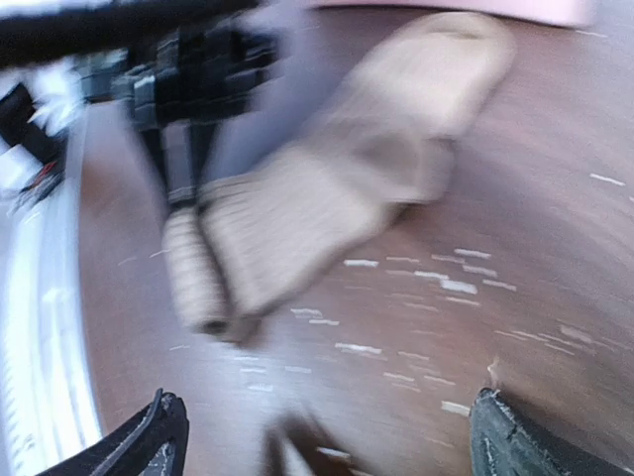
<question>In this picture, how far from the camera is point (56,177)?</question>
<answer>approximately 0.359 m</answer>
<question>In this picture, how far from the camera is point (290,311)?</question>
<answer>approximately 0.141 m</answer>
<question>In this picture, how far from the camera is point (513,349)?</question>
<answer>approximately 0.101 m</answer>
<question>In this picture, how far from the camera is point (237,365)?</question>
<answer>approximately 0.136 m</answer>
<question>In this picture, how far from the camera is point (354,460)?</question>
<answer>approximately 0.100 m</answer>
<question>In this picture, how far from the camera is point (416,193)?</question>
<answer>approximately 0.148 m</answer>
